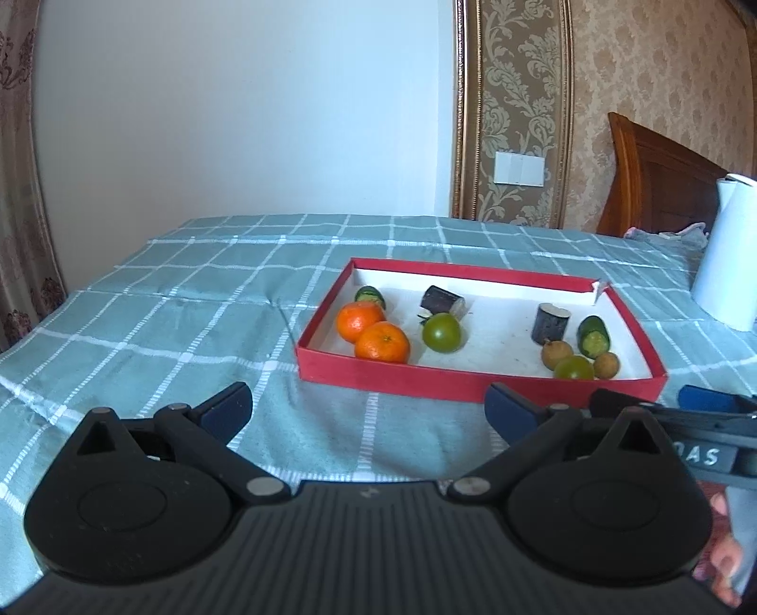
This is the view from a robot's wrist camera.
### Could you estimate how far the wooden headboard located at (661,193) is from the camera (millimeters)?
933 millimeters.

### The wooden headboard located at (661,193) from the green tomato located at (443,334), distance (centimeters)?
128.9 centimeters.

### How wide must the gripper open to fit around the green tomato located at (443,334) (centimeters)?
3.4 centimeters.

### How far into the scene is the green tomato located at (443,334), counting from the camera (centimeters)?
28.9 centimeters.

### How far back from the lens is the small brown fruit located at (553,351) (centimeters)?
26.9 centimeters.

